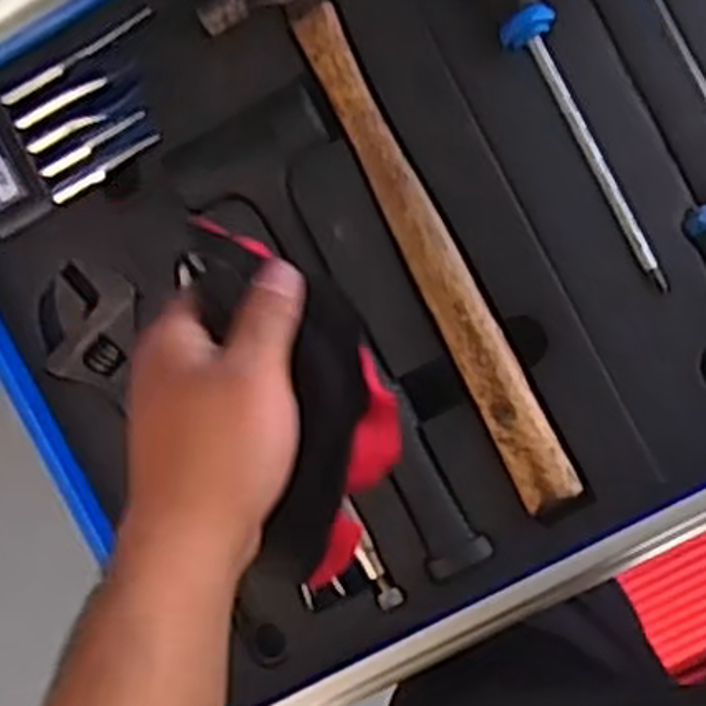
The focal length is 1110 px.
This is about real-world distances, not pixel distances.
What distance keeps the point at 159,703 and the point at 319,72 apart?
0.361 metres

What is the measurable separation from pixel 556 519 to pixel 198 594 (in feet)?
0.806

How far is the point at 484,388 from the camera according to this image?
1.937 ft

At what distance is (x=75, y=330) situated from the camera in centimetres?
65.4

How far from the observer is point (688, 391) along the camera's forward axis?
57.1 cm

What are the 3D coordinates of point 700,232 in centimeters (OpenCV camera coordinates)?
(18.2, -6.3, 57.0)

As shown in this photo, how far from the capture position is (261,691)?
0.632 metres

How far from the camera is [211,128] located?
25.20 inches

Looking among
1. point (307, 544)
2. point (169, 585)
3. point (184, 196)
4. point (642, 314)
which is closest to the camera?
point (169, 585)

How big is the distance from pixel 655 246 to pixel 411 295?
134mm

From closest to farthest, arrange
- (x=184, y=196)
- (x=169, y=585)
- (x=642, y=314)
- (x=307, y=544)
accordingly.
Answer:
(x=169, y=585), (x=307, y=544), (x=642, y=314), (x=184, y=196)

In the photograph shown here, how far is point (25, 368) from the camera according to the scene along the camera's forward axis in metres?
0.656

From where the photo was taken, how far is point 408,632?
0.589m

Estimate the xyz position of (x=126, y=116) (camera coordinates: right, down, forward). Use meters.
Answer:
(-0.123, -0.130, 0.655)

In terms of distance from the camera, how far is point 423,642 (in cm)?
57.5

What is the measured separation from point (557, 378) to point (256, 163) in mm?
204

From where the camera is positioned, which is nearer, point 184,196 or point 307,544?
point 307,544

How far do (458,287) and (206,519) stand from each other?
0.230m

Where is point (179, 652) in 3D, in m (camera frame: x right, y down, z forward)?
(-0.062, 0.109, 0.406)

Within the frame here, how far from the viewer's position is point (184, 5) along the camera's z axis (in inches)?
25.28

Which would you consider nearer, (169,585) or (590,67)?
(169,585)

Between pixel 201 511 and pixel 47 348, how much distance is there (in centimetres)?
27.6

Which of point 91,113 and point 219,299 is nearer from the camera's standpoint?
point 219,299
